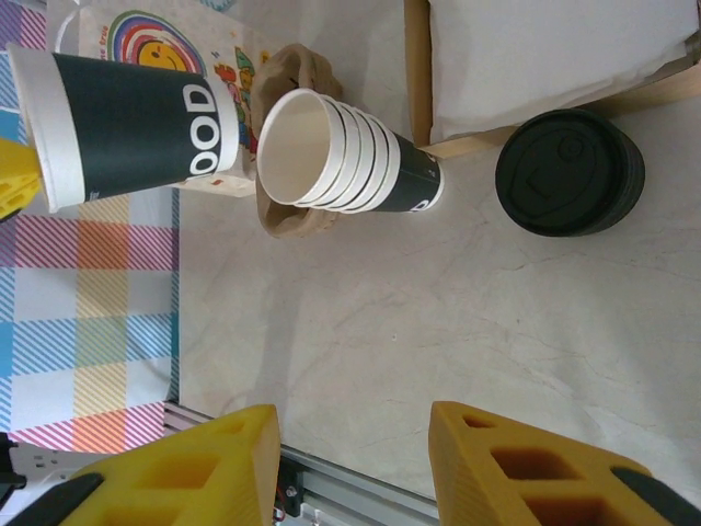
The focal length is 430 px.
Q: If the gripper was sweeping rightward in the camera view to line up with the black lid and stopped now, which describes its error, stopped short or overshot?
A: Stopped short
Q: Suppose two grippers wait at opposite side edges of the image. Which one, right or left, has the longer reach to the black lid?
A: Left
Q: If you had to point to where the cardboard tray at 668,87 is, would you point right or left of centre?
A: Right
